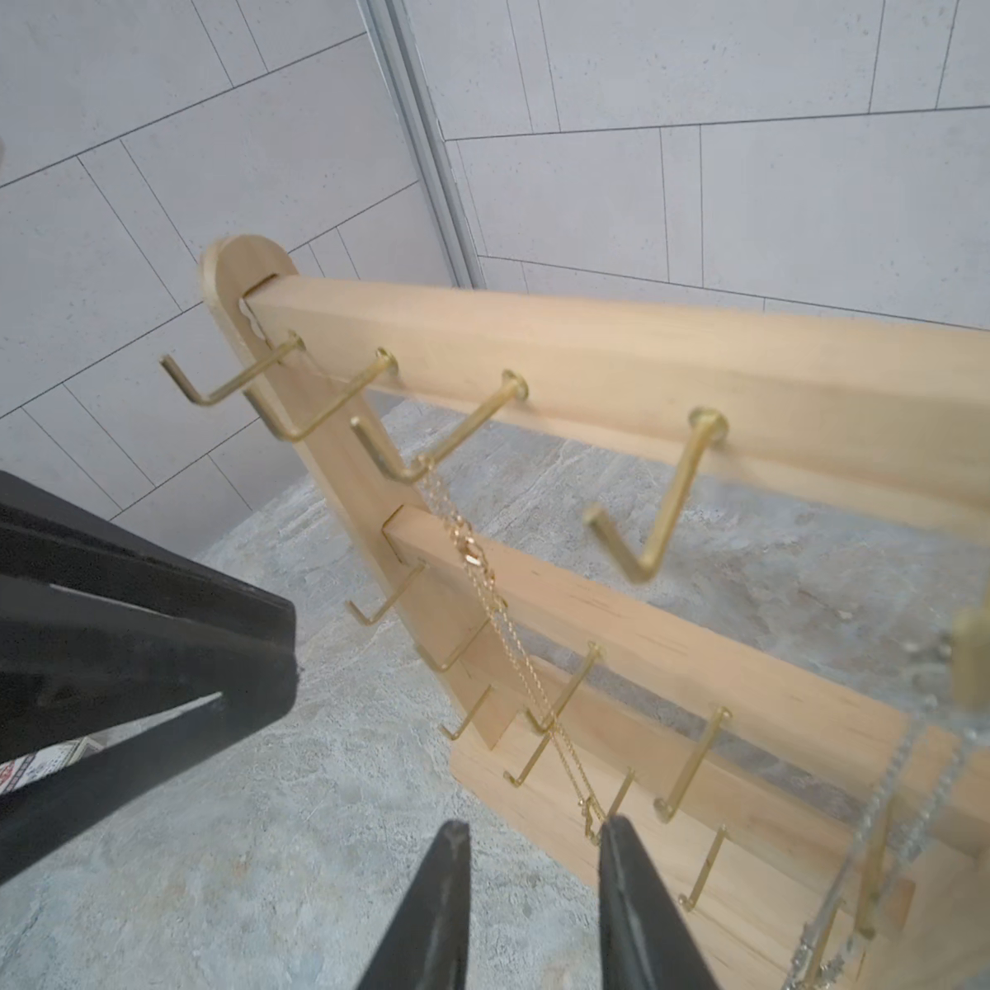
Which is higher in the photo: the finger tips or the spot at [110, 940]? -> The finger tips
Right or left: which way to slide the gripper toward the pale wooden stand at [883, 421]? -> Right!
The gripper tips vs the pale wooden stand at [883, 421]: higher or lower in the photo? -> Lower
